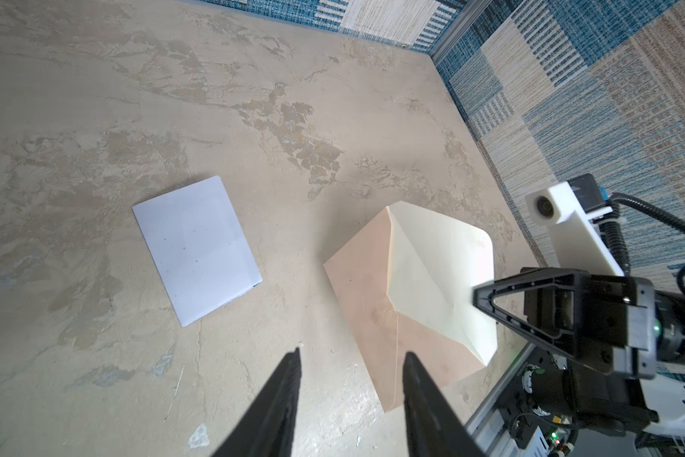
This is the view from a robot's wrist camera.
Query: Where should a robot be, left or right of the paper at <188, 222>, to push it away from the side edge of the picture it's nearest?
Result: left
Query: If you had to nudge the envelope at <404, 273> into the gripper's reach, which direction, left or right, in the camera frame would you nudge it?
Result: left
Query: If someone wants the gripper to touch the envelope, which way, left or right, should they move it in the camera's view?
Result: right
